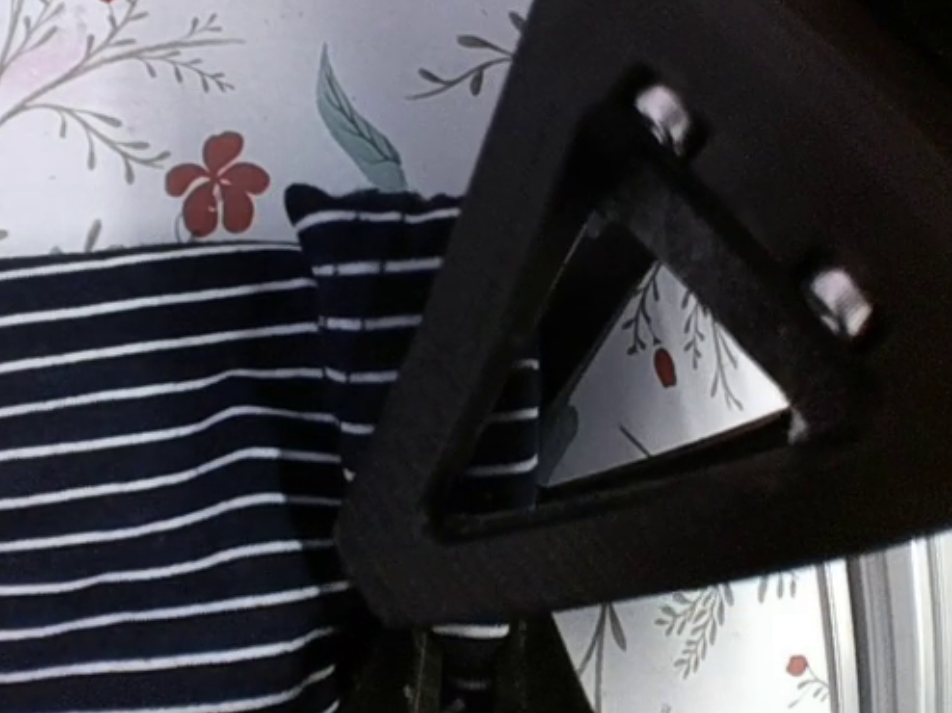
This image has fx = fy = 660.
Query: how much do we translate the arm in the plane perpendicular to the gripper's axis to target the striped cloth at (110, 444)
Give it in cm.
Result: 5.1 centimetres left and 2.9 centimetres up
